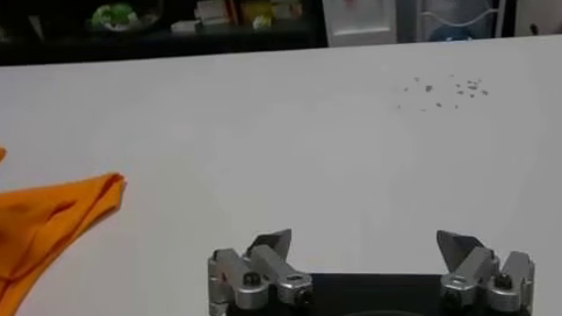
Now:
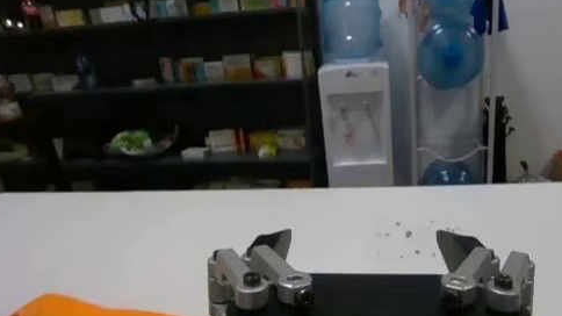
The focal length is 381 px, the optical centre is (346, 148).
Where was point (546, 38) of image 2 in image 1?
out of view
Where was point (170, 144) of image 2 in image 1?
[156, 18]
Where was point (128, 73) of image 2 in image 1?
out of view
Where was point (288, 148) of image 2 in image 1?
[284, 18]
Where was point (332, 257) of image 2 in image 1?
[350, 113]
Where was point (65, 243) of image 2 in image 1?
[71, 112]
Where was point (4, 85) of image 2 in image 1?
out of view
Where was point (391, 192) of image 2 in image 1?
[406, 49]
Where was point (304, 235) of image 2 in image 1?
[318, 94]
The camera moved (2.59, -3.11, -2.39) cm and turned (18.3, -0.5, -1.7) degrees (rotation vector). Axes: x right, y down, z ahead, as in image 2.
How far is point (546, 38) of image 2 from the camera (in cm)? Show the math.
Match in image 1: out of view, so can't triangulate
Estimated depth: about 179.5 cm
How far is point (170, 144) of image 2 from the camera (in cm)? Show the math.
Match in image 1: (156, 18)
Lens distortion: small
Corrected for the turn = (156, 18) rotated by (-18.3, 0.5, 1.7) degrees = (172, 140)
Shift in y = 140 - 144 = -4 px, too small to triangulate
Estimated depth: about 203.9 cm
